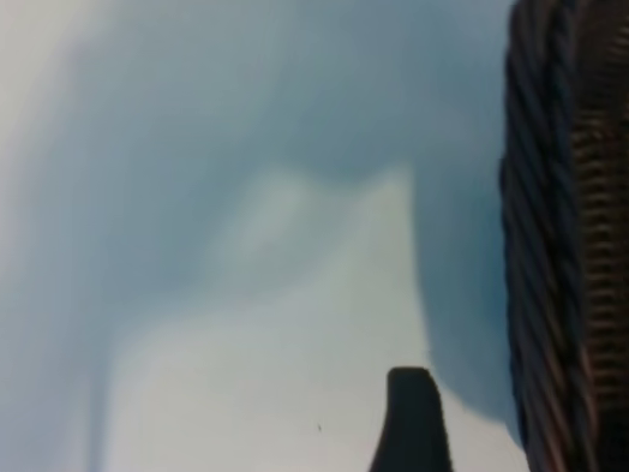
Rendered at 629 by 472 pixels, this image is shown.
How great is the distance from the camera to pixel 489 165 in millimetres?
235

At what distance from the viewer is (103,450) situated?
0.219 metres

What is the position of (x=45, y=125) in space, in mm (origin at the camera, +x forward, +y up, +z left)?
(219, 39, 94)

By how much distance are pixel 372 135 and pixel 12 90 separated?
129 mm

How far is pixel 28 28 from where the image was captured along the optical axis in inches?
8.60

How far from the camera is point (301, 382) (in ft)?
0.744

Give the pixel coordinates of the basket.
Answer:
(547, 227)

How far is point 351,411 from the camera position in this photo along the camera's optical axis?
22.8cm

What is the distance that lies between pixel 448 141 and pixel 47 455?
0.179 metres

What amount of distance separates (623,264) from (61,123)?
212 millimetres

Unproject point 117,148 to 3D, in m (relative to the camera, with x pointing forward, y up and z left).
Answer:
(0.221, 0.031, 0.070)

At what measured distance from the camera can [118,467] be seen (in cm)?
22.0

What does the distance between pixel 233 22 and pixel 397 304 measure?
0.393 ft

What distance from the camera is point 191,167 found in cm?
22.4

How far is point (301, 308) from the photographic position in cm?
22.7
